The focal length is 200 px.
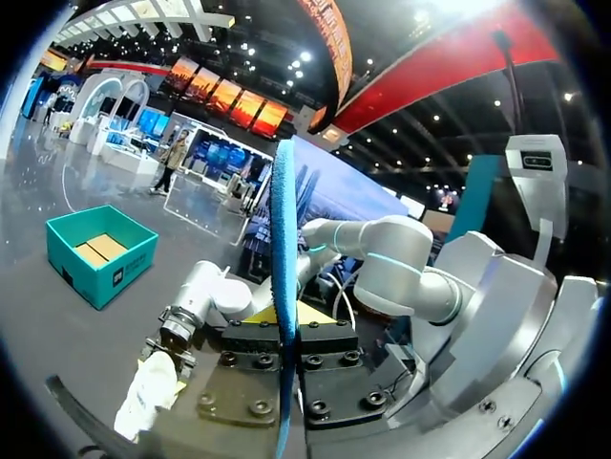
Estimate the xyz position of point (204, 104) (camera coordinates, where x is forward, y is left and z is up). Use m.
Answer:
(6.076, 3.515, 4.671)

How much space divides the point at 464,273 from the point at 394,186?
8003mm

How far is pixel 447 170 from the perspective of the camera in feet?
19.612

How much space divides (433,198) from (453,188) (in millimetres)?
1024

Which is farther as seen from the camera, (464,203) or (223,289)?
(464,203)

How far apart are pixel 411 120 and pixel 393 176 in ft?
8.583

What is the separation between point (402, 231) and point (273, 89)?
7973 millimetres

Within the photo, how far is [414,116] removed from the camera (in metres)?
4.949

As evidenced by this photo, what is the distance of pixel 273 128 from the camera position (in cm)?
686.6

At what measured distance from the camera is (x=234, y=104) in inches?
251.17

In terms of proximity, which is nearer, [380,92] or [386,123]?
[380,92]

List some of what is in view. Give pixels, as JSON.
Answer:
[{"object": "insole", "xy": [282, 249]}]

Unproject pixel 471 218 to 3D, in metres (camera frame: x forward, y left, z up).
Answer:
(1.532, -1.821, 0.095)

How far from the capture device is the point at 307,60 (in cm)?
423.0

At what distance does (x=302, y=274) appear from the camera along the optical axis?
66.9 cm

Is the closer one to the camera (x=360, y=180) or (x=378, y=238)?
(x=378, y=238)

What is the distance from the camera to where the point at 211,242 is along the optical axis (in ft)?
10.216

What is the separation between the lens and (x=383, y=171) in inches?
289.42
